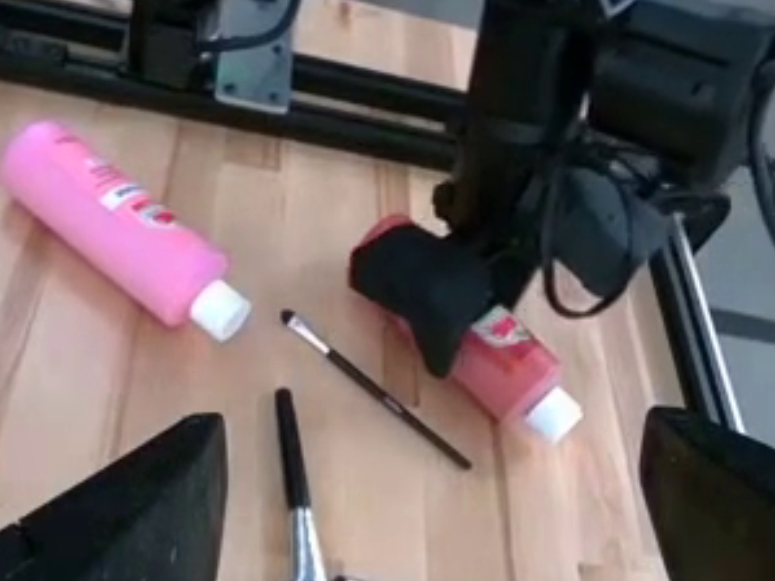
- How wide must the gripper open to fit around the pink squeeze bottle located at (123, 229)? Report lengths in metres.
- 0.047 metres or so.
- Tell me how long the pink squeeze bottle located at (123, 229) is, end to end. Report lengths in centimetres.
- It measures roughly 16.4 centimetres.
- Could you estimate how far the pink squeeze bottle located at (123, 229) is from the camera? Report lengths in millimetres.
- Its depth is about 456 millimetres.
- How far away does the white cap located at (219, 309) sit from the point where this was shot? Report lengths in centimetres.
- About 45.6 centimetres from the camera.
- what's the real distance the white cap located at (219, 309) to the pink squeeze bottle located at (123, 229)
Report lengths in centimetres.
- About 6.7 centimetres apart.
